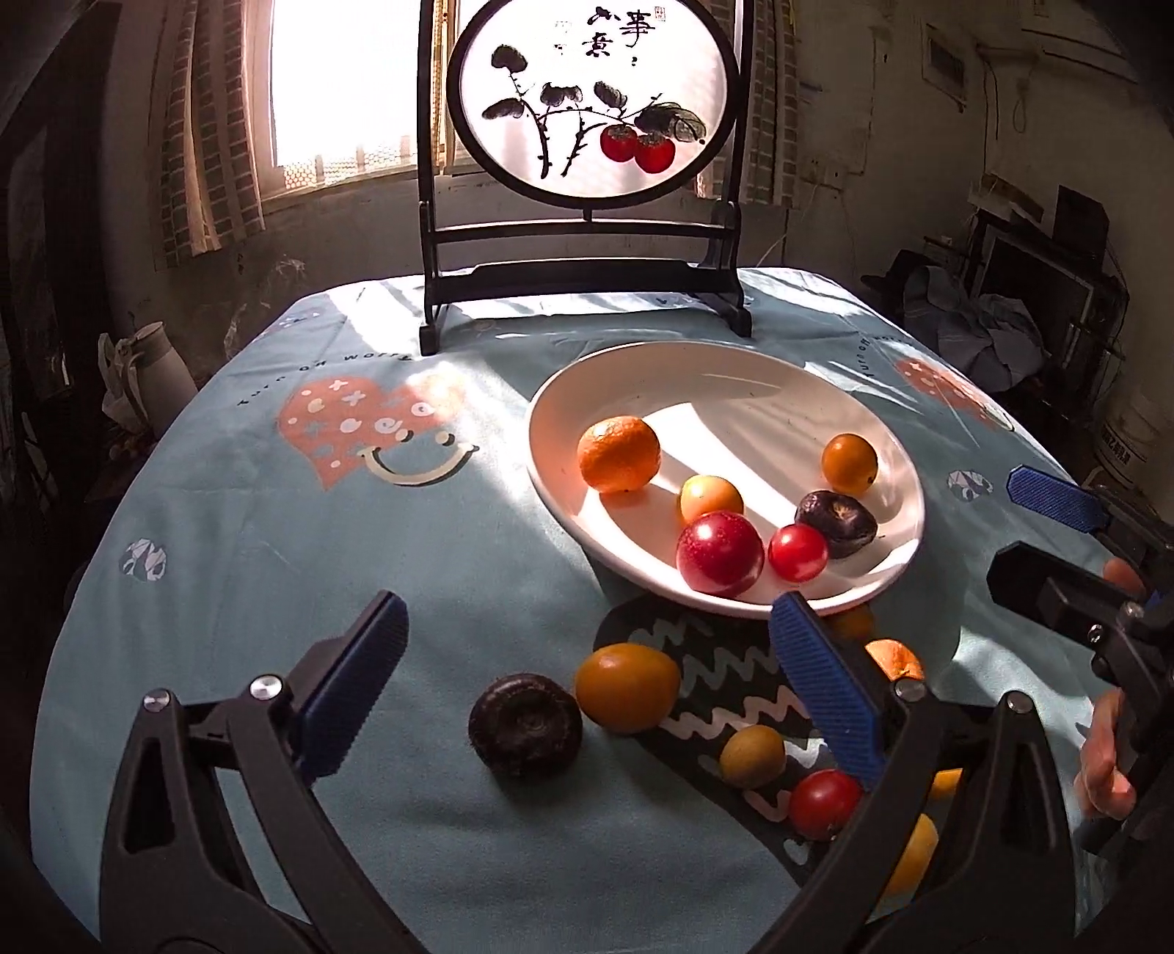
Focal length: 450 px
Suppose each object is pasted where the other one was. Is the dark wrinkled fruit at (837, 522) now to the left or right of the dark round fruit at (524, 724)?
Left.

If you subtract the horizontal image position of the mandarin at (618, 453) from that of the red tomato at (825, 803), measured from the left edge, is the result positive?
Yes.

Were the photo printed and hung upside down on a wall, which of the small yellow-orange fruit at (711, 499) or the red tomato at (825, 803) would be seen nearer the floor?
The small yellow-orange fruit.

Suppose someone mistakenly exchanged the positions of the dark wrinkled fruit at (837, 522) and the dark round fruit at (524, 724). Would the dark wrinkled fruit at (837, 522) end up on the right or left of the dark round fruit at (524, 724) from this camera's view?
Left.

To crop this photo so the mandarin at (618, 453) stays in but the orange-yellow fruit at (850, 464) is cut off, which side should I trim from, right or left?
Right.

